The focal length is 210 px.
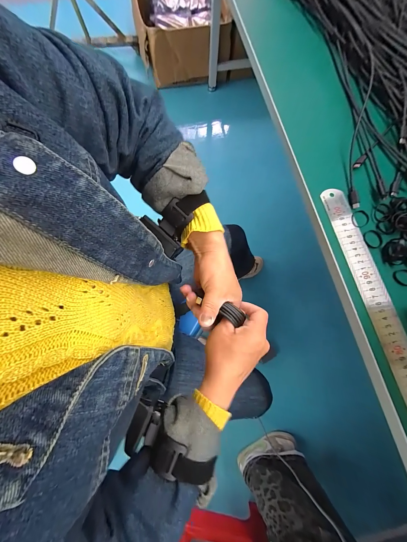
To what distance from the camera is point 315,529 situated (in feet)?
1.628

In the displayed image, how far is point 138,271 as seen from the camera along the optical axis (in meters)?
0.169

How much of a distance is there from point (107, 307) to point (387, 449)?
1022 mm

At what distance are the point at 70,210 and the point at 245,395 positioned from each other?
50.1 cm

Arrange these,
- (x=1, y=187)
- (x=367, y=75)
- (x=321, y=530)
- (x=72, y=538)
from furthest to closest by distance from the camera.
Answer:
(x=321, y=530)
(x=367, y=75)
(x=72, y=538)
(x=1, y=187)

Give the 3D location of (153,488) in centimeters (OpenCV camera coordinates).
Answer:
(-4.7, 20.4, 19.8)

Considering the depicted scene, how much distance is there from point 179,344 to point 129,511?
10.25 inches

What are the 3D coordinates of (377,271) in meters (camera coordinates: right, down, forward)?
(0.244, 0.001, 0.297)

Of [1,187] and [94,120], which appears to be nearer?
[1,187]

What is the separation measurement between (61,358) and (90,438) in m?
0.053

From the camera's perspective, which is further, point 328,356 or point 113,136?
point 328,356

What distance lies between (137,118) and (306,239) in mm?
993

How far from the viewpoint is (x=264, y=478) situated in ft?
2.227

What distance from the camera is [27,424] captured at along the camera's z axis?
9.9cm

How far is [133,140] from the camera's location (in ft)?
0.743

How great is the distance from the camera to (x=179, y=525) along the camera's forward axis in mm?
195

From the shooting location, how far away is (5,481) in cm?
8.8

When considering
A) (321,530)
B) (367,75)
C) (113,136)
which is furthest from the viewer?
(321,530)

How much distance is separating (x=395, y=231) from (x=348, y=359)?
0.745 m

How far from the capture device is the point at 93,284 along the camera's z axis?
0.503 feet

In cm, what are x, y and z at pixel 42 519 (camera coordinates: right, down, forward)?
(-8.5, 13.1, 11.1)

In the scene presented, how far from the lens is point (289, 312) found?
1.024 m
